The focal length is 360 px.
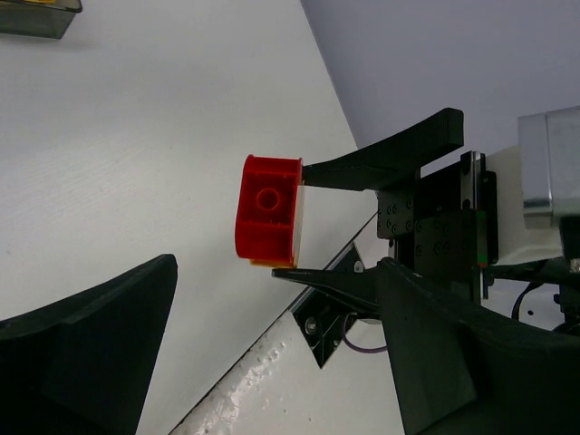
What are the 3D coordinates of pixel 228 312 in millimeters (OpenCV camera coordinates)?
(-78, 121, 480)

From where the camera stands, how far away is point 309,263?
1.961 feet

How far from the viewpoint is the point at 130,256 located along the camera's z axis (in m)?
0.397

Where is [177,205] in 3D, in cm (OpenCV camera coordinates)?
(-13.7, -2.2, 44.3)

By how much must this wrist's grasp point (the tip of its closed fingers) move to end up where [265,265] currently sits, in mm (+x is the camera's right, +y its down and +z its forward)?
(-7, 8, 64)

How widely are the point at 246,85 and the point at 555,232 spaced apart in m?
0.482

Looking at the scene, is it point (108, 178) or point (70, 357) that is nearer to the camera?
point (70, 357)

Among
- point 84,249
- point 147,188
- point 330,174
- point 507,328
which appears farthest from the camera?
point 147,188

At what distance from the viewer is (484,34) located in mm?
550

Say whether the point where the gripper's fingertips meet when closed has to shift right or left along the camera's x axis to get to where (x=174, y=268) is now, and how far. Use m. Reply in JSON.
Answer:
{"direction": "left", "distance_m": 0.042}

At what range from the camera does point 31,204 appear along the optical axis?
1.106ft

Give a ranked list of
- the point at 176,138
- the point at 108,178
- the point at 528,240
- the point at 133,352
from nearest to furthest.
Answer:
the point at 133,352 < the point at 528,240 < the point at 108,178 < the point at 176,138

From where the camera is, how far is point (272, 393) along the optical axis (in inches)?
20.29

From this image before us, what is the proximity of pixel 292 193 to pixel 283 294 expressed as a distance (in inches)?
14.80

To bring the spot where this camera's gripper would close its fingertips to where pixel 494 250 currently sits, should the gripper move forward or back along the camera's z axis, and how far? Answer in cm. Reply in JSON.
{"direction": "forward", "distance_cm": 2.8}

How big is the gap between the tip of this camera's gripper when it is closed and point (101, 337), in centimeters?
7.4

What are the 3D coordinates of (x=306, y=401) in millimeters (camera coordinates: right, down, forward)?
(32, 285, 562)

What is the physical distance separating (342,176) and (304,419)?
463 millimetres

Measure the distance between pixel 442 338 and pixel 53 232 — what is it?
37.7 cm

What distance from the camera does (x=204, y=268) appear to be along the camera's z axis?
460 mm

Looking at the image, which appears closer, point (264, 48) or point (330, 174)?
point (330, 174)

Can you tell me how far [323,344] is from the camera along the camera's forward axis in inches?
23.53

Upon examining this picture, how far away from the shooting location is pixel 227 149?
505 millimetres

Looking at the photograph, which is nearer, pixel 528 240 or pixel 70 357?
pixel 70 357

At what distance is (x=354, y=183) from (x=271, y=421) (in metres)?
0.413

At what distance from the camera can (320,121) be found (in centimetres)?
65.6

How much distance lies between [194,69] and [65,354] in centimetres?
47.5
